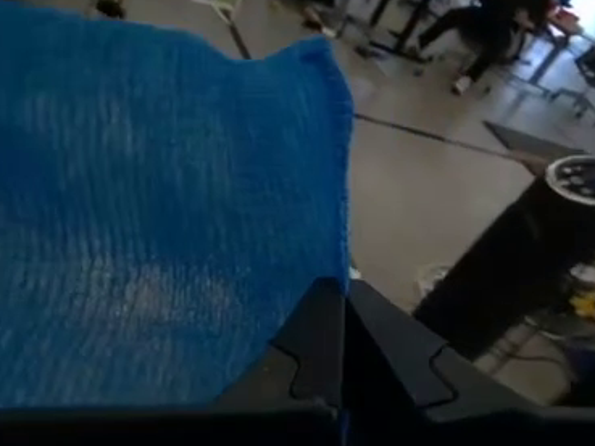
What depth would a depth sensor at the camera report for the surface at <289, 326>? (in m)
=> 0.08 meters
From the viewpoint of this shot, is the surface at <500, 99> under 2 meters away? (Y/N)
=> N
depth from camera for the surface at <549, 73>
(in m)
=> 4.87 meters
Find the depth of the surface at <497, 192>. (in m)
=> 3.22 meters
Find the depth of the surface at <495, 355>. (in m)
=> 2.01 meters
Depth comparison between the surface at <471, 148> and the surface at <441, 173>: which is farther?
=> The surface at <471, 148>
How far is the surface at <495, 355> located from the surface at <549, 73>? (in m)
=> 3.80 meters
